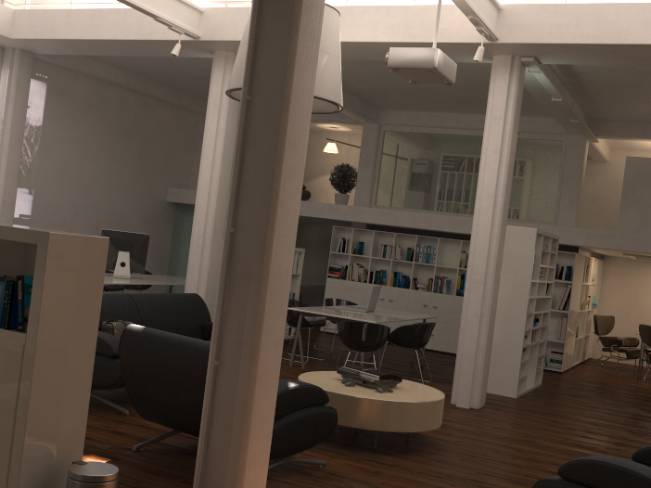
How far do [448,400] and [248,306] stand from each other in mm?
6835

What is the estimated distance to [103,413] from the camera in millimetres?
8708

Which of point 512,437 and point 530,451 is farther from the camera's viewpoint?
point 512,437

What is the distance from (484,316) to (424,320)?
4.03 m

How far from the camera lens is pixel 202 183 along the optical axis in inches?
536

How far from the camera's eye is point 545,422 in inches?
437

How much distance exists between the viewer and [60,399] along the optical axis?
209 inches

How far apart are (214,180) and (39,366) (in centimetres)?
866

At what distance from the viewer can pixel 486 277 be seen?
11.5m

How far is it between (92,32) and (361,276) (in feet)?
26.3

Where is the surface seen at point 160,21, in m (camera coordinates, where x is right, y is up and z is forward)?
(-2.41, 3.26, 12.17)

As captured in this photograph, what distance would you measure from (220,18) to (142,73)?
620cm

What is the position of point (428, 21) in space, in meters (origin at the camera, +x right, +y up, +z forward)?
(1.43, 3.06, 11.31)

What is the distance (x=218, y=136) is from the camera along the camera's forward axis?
13.6 metres

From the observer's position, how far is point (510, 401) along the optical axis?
41.1 feet

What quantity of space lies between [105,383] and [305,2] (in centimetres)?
476

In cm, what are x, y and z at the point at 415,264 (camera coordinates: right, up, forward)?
(202, -47, 1834)

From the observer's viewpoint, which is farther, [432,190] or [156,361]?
[432,190]

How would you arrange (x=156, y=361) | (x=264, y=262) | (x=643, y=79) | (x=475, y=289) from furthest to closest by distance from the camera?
(x=643, y=79) → (x=475, y=289) → (x=156, y=361) → (x=264, y=262)

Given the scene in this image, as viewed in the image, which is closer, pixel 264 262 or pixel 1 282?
pixel 1 282

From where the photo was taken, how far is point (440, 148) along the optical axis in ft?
61.6

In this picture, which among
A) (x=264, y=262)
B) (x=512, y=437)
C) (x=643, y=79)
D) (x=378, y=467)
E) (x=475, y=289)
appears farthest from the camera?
(x=643, y=79)

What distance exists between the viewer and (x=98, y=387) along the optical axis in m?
8.70
